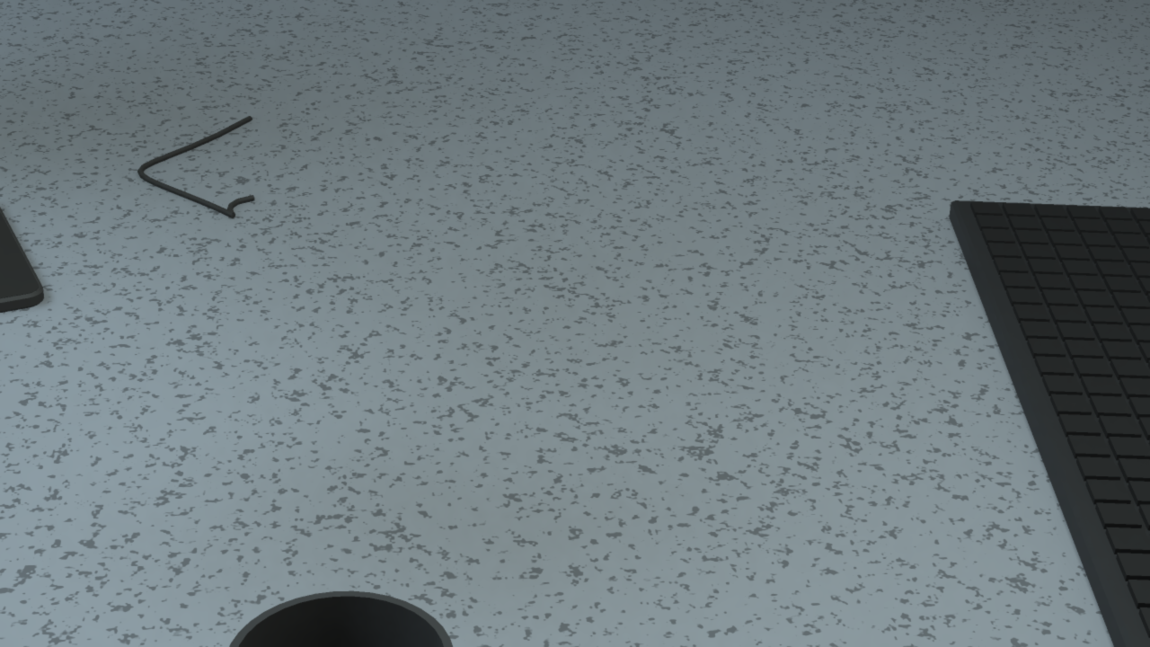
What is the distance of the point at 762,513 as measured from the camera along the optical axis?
0.822 metres

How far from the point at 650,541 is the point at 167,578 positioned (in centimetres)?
20.5

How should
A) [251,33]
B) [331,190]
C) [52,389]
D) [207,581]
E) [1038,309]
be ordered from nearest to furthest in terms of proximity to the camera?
[207,581] < [52,389] < [1038,309] < [331,190] < [251,33]

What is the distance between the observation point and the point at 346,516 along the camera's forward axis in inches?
31.85

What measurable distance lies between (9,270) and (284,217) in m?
0.165

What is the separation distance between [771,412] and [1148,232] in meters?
0.300

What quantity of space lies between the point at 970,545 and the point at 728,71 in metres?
0.595

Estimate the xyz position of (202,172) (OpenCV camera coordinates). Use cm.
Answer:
(-22.9, -9.3, 113.5)

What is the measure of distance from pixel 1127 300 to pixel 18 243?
23.83 inches

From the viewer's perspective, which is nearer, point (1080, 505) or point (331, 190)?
point (1080, 505)

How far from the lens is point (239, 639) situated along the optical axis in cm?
60.7

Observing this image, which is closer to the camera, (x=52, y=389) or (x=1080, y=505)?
(x=1080, y=505)

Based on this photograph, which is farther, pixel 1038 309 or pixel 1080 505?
pixel 1038 309

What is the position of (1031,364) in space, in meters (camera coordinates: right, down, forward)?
(0.229, 0.020, 0.923)

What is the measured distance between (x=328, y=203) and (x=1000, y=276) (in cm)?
39.4

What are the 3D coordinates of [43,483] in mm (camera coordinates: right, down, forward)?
(-237, 72, 824)

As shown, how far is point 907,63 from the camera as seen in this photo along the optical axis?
1.355 metres

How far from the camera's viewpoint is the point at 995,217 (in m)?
1.074

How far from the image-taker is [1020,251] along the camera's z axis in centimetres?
104.1

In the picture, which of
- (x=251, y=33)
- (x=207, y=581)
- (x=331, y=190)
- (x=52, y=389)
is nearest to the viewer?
(x=207, y=581)

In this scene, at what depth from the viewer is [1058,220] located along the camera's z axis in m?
1.072

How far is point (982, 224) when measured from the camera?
3.492 feet

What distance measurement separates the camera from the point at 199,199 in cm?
109.2
